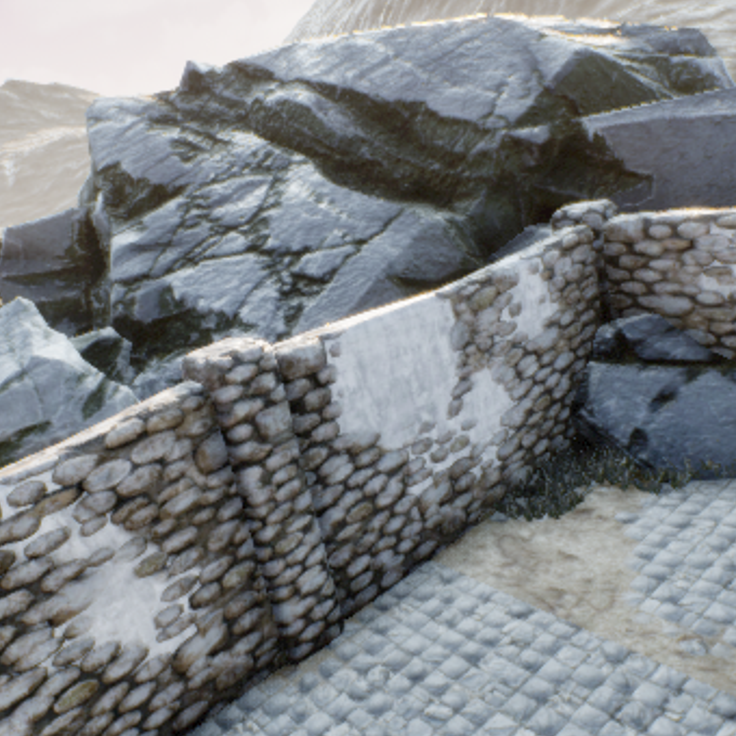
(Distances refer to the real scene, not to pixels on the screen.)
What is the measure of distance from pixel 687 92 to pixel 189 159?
10.4 metres

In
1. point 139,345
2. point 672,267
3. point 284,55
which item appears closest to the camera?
point 672,267

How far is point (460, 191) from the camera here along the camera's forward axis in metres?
12.5

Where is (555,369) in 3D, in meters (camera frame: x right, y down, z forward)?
(2.49, 0.00, 9.48)

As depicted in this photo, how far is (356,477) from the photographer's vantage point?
736cm

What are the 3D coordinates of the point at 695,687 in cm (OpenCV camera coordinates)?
(267, 261, 587)

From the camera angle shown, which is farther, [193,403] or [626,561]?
[626,561]

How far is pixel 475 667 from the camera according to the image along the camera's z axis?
6505mm

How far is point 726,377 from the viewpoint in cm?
910

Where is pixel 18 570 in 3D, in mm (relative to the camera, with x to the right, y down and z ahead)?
(-2711, 1559, 5230)

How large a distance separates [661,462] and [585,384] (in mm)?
1449

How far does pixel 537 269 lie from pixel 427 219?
2.61 metres

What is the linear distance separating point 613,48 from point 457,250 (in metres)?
6.66

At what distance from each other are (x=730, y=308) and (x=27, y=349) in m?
9.53

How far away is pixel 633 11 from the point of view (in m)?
50.0

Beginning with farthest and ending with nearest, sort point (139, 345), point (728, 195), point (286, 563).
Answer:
point (139, 345) > point (728, 195) > point (286, 563)

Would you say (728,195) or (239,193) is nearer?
(728,195)

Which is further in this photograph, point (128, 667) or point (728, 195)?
point (728, 195)

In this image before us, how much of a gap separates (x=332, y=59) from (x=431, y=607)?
11.9m

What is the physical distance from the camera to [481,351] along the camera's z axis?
847 cm

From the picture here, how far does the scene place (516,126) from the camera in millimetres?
12096

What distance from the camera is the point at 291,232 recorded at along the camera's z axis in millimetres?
11509

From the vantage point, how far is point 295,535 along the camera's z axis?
675 centimetres
